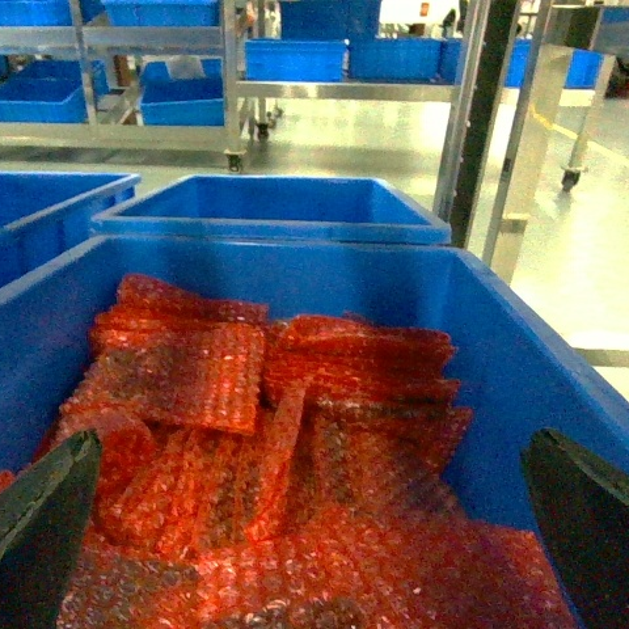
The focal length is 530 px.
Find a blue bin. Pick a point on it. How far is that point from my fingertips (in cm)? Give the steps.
Where the fingertips would meet: at (307, 443), depth ≈ 10.1 cm
Blue bin: at (261, 209), depth ≈ 94.9 cm
Ahead = object depth - fingertip depth = 94.9 - 10.1 = 84.8 cm
Right of the fingertips ≈ -0.7 cm
Down from the fingertips ≈ -22.9 cm
Total distance = sqrt(ahead^2 + right^2 + down^2) = sqrt(84.8^2 + (-0.7)^2 + (-22.9)^2) = 87.8 cm
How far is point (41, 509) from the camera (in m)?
0.076
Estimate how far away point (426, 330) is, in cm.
42.4
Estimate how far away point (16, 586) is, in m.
0.072
